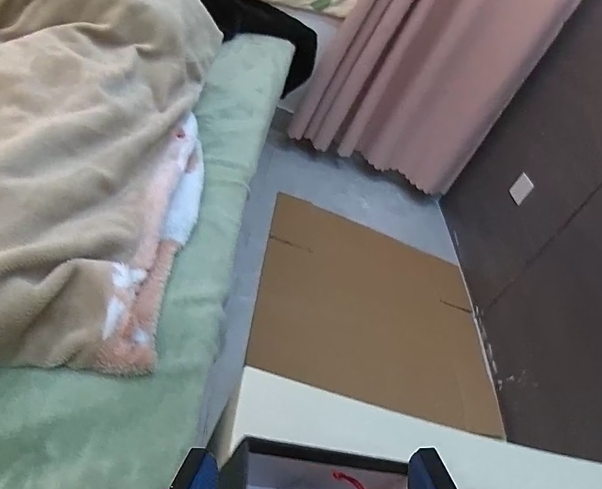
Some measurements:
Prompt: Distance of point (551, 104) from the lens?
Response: 1.27 m

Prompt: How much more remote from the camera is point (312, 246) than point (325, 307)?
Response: 0.17 m

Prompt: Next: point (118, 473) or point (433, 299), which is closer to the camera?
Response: point (118, 473)

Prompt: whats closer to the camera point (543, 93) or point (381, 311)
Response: point (381, 311)

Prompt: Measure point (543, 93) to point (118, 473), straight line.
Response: 1.63 m

